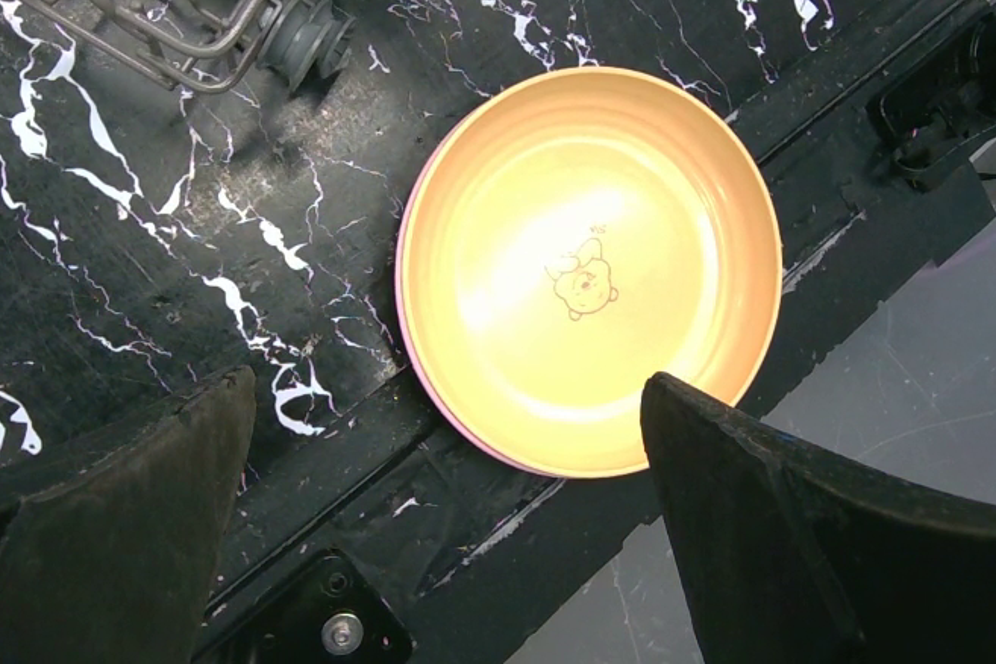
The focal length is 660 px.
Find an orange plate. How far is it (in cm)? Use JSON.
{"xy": [588, 250], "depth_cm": 34.1}
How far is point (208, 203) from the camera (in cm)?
30.4
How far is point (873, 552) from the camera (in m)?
0.07
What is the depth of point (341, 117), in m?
0.32
